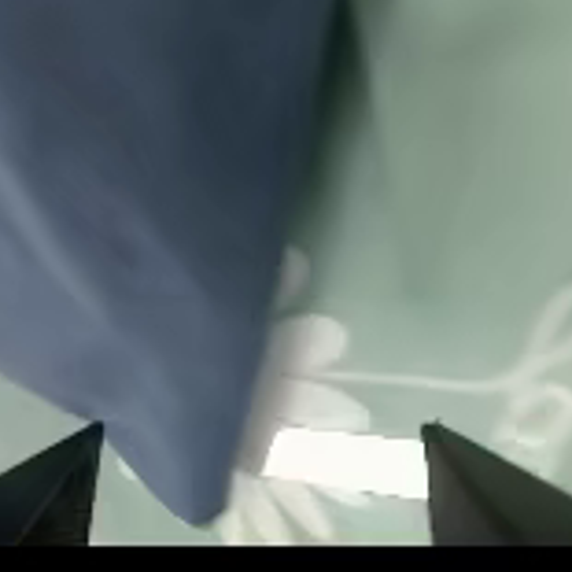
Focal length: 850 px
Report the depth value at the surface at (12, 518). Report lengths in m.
Roughly 0.139 m.
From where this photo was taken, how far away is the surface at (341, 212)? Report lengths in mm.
Roughly 202 mm.
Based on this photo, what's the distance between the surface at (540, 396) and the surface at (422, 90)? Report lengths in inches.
Roughly 2.8 in.
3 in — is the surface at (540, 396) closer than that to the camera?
No.
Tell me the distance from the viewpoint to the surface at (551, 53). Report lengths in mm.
Roughly 162 mm.
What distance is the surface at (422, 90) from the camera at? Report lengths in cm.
Roughly 17.9 cm.
